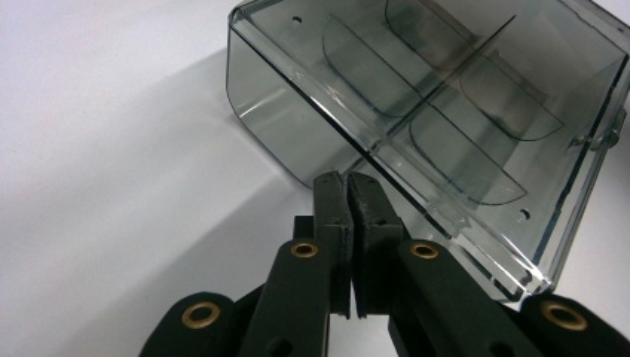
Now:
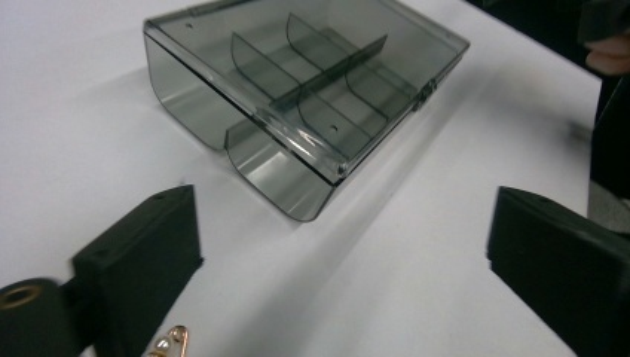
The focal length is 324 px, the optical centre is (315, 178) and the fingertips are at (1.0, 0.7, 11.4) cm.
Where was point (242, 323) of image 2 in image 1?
out of view
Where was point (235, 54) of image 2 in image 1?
[325, 38]
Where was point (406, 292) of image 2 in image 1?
out of view
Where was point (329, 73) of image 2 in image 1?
[443, 71]
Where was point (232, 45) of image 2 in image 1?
[325, 26]
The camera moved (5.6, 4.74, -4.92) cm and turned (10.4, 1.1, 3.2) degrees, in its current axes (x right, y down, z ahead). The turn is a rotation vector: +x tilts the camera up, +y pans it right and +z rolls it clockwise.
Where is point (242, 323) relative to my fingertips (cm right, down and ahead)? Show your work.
In image 1: out of view, so can't triangulate
Depth by eye ≈ 13.8 cm
Right of the camera = (x - centre x) * depth / focal length = (242 - 315) * 13.8 / 324 = -3.1 cm
Down from the camera = (y - centre y) * depth / focal length = (323 - 178) * 13.8 / 324 = 6.2 cm
From the fingertips = (right, down, depth) - fingertips = (-3.1, 6.2, 13.8) - (1.0, 0.7, 11.4) = (-4.1, 5.5, 2.4) cm
Between the fingers? no
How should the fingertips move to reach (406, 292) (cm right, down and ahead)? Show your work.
In image 1: out of view, so can't triangulate
Depth by eye ≈ 16.9 cm
Right of the camera = (x - centre x) * depth / focal length = (406 - 315) * 16.9 / 324 = 4.7 cm
Down from the camera = (y - centre y) * depth / focal length = (292 - 178) * 16.9 / 324 = 5.9 cm
From the fingertips = (right, down, depth) - fingertips = (4.7, 5.9, 16.9) - (1.0, 0.7, 11.4) = (3.7, 5.2, 5.5) cm
Between the fingers? no
